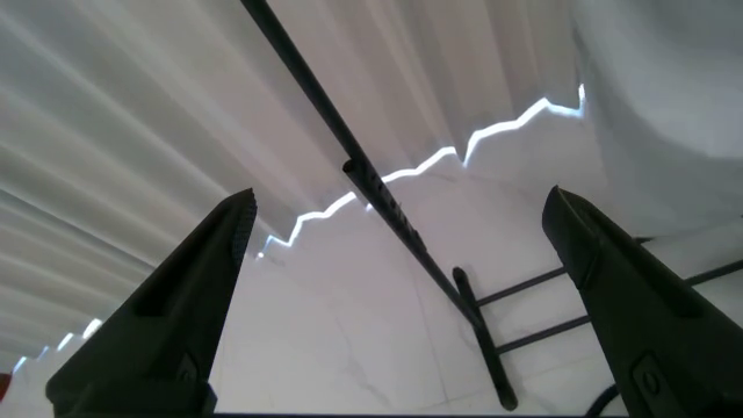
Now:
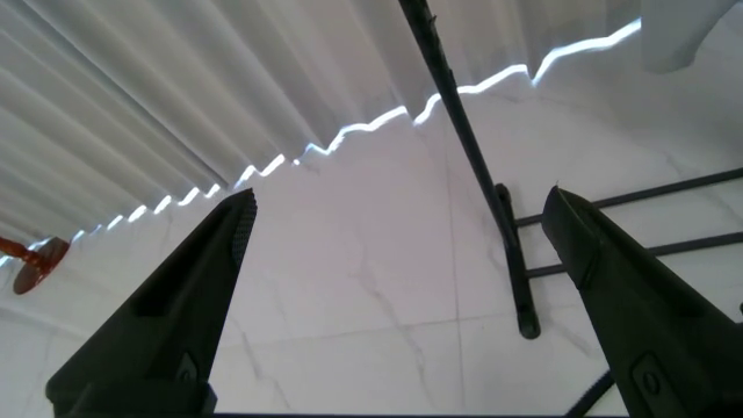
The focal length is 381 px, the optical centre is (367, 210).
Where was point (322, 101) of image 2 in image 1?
[276, 198]
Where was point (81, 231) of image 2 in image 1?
[24, 358]
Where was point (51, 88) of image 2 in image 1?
out of view
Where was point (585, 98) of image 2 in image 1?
[509, 176]
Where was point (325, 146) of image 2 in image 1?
[286, 238]
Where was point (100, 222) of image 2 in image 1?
[46, 344]
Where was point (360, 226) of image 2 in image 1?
[338, 319]
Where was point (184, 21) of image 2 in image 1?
[134, 156]
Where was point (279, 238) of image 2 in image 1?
[259, 340]
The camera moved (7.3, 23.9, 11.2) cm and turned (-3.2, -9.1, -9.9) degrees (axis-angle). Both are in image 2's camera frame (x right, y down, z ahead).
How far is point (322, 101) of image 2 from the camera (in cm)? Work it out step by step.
Same point in image 1: (276, 198)
Lens distortion: small
Corrected for the turn = (276, 198) rotated by (3.2, 9.1, 9.9) degrees = (343, 167)
Shift in y = 167 - 101 = 66 px
Pixels from centre = 167 - 210 = -43 px
Depth = (focal length * move down - pixels from centre * move ahead) / shift = (381 * 23.9 - (-43) * 11.2) / 66 = (9105.9 - (-481.6)) / 66 = 9587.5 / 66 = 145.3 cm
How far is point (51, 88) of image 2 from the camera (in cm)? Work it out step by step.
Same point in image 1: out of view, so can't triangulate
Estimated depth: about 136.6 cm
